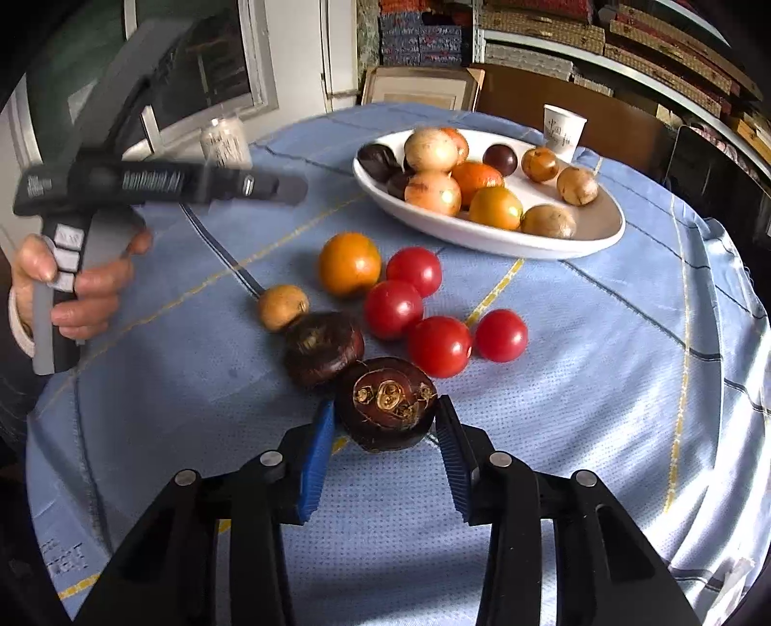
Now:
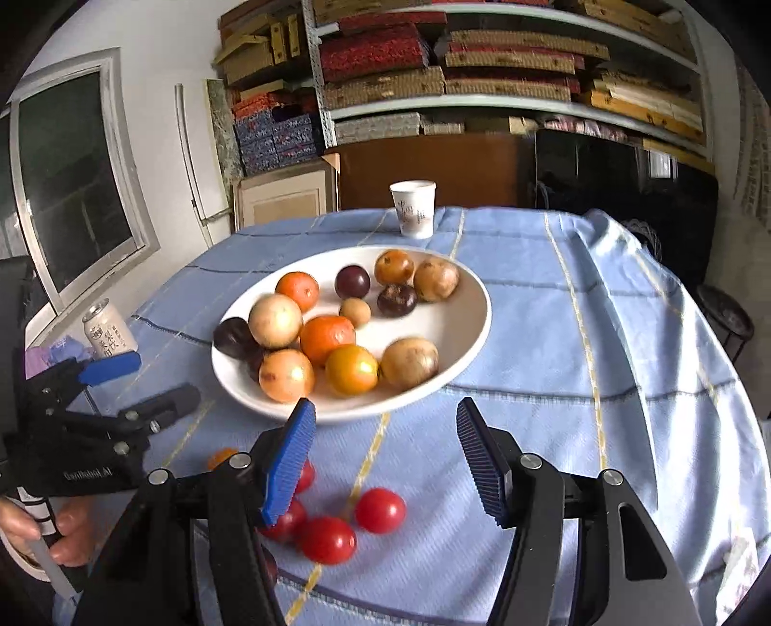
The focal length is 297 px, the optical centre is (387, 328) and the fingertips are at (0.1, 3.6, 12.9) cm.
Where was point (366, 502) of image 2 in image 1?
[491, 321]
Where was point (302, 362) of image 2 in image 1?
[454, 187]
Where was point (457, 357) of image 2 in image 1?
[591, 238]
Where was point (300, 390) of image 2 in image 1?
[446, 210]
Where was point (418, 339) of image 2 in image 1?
[561, 210]
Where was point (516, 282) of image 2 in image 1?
[639, 228]
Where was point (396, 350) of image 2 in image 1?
[542, 209]
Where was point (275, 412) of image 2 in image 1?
[422, 212]
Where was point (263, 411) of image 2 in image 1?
[409, 209]
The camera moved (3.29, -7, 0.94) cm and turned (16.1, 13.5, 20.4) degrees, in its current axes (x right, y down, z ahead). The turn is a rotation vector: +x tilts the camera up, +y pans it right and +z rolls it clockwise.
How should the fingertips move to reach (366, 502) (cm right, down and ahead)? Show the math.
In image 1: (491, 321)
Lens distortion: too large to triangulate
Depth by eye ≈ 13.6 cm
Right of the camera ≈ -1.1 cm
Down from the camera ≈ 9.1 cm
Offset = (right, down, depth) - fingertips = (-1.1, 9.1, 13.6) - (0.1, 3.6, 12.9) = (-1.2, 5.5, 0.7) cm
Is that point where the fingertips would close? no
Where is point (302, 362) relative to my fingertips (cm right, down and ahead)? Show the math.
In image 1: (454, 187)
Lens distortion: too large to triangulate
Depth by eye ≈ 20.2 cm
Right of the camera ≈ -6.0 cm
Down from the camera ≈ 2.4 cm
Offset = (right, down, depth) - fingertips = (-6.0, 2.4, 20.2) - (0.1, 3.6, 12.9) = (-6.1, -1.2, 7.3) cm
Is that point where the fingertips would close? no
